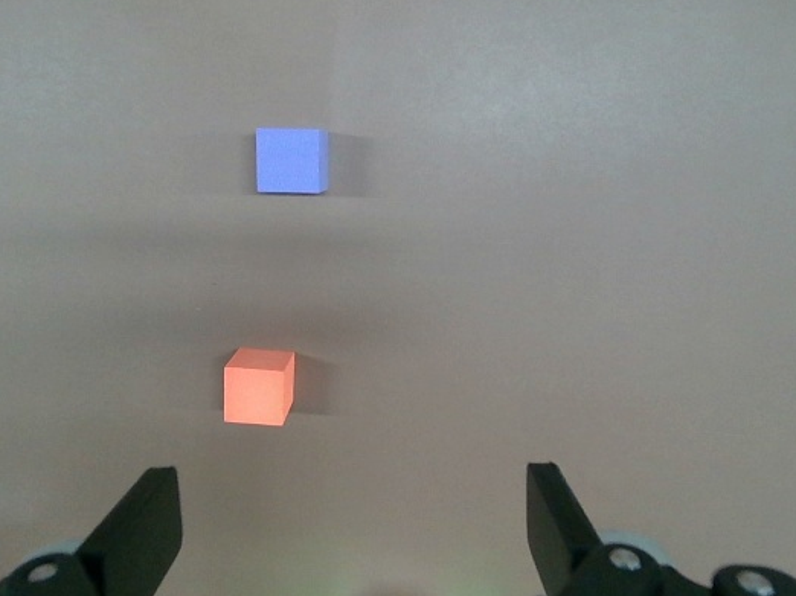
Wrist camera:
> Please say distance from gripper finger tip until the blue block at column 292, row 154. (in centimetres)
around 43.0 cm
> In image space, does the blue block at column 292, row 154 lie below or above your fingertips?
above
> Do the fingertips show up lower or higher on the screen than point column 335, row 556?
higher
